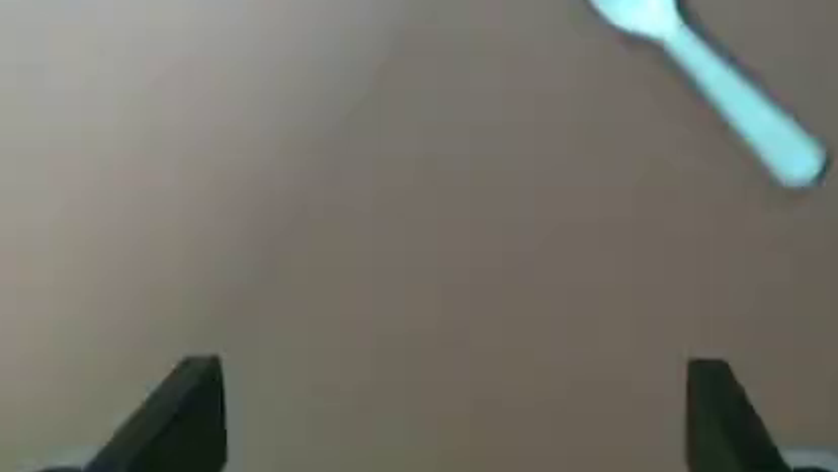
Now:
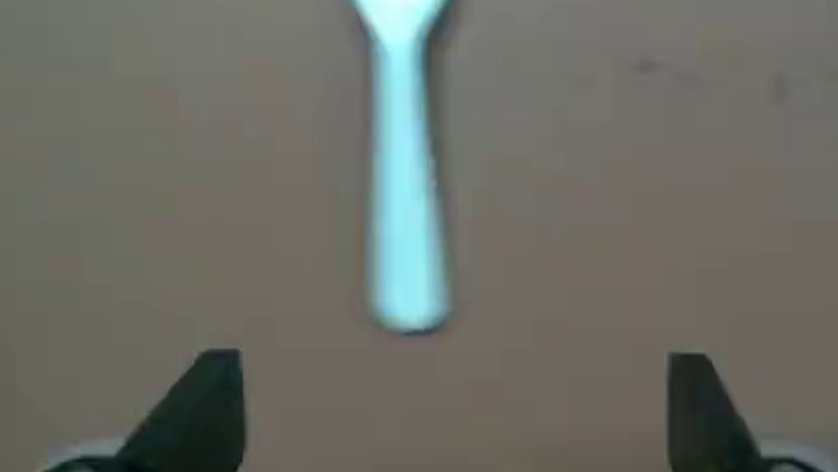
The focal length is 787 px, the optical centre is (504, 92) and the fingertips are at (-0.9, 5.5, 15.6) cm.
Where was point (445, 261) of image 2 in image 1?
[801, 130]
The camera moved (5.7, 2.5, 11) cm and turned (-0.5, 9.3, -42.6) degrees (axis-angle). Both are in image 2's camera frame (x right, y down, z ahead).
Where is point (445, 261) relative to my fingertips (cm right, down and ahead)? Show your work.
Same point in image 1: (801, 130)
Lens distortion: small
With the camera's turn undone = (801, 130) rotated by (0.5, -9.3, 42.6) degrees = (577, 261)
Parallax in x = 577 - 445 = 132 px
Pixels from centre = 577 - 504 = 73 px
Depth = (focal length * move right - pixels from centre * move ahead) / parallax = (787 * 5.7 - 73 * 11) / 132 = (4485.9 - 803) / 132 = 3682.9 / 132 = 27.9 cm
Right of the camera = (x - centre x) * depth / focal length = (445 - 504) * 27.9 / 787 = -2.1 cm
Down from the camera = (y - centre y) * depth / focal length = (261 - 92) * 27.9 / 787 = 6.0 cm
From the fingertips = (right, down, depth) - fingertips = (-2.1, 6.0, 27.9) - (-0.9, 5.5, 15.6) = (-1.2, 0.5, 12.3) cm
If I closed now, would that point be between the fingertips? no
